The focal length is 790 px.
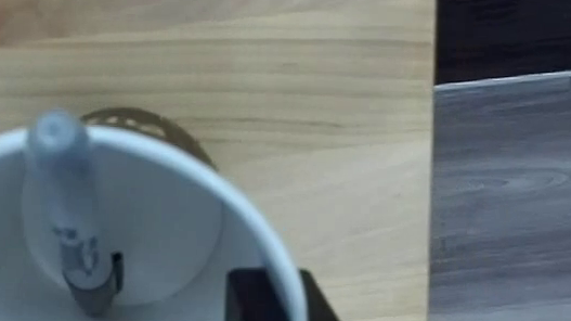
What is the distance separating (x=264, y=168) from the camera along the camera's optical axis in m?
0.25

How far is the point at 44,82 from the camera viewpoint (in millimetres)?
232

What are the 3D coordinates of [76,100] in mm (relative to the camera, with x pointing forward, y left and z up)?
(235, 63, 19)

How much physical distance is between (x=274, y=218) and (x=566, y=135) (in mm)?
1085

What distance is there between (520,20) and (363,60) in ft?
3.32

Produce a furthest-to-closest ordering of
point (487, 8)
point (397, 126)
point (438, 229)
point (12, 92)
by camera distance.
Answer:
point (438, 229), point (487, 8), point (397, 126), point (12, 92)

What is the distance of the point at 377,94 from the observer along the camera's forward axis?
10.02 inches

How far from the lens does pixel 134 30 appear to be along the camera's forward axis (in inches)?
9.22

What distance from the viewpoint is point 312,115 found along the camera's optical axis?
9.91 inches

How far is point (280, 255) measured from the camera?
0.15 m

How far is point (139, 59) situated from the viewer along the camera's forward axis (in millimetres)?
236

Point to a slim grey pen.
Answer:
(74,225)

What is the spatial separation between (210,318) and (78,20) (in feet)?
0.32

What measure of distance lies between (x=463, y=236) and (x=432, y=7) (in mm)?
1065

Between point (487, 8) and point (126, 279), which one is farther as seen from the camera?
point (487, 8)

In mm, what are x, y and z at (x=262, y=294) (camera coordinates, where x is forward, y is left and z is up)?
(154, 4, -26)

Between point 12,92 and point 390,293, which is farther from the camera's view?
point 390,293

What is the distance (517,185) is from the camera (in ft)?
4.18
